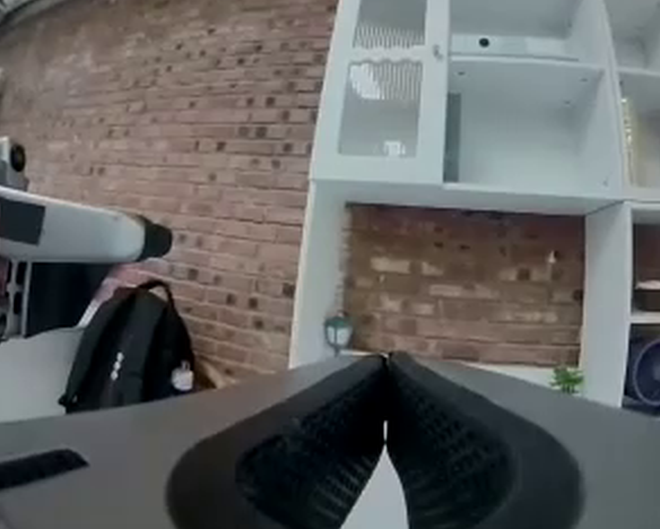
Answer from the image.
Q1. How far does the camera sit from pixel (652, 358)?
A1. Around 59.8 cm

Q2. How much deeper does pixel (606, 157) sit in the image than pixel (263, 401)?
A2. Around 55.0 cm

Q3. i need the depth for pixel (417, 326)
A3. Around 105.5 cm

Q4. Work out how far pixel (435, 308) is from pixel (606, 157).
A4. Around 65.0 cm

Q5. distance camera pixel (426, 229)
A5. Around 104.2 cm

